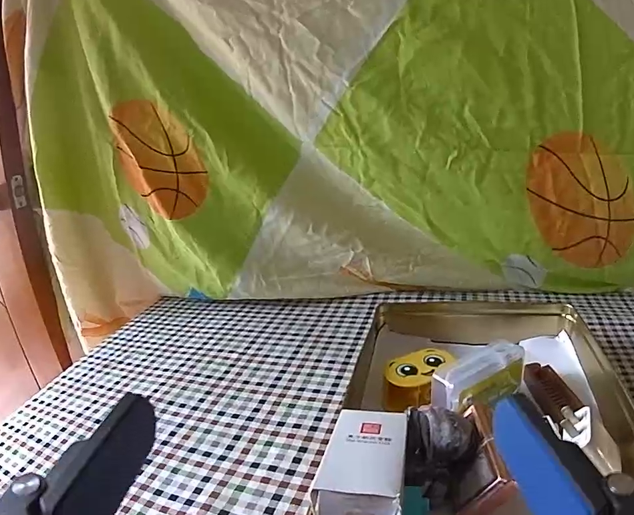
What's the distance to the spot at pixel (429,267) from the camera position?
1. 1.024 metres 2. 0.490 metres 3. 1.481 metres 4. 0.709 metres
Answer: 2.
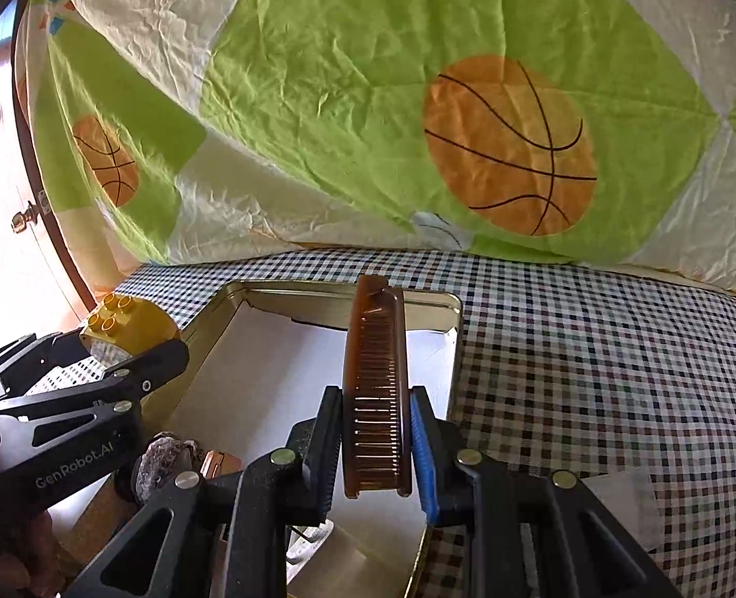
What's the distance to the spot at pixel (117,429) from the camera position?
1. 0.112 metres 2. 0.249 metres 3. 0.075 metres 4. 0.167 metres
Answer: 3.
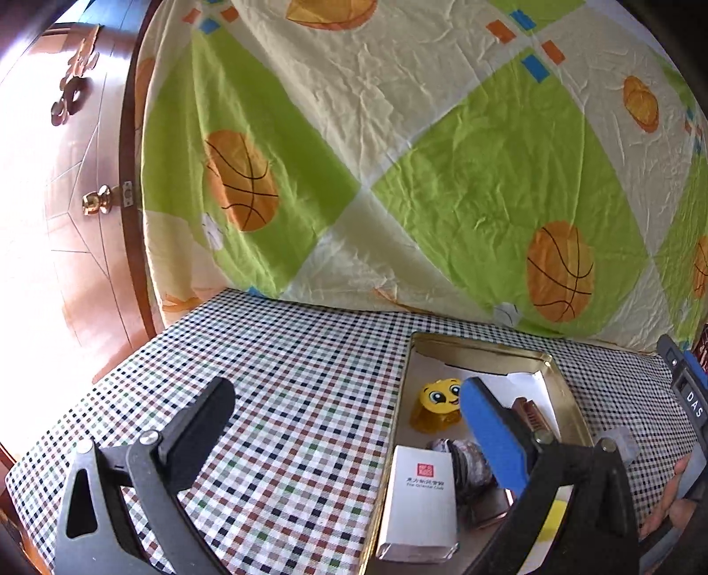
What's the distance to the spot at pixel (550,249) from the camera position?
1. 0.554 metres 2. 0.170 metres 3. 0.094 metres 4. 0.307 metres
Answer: 4.
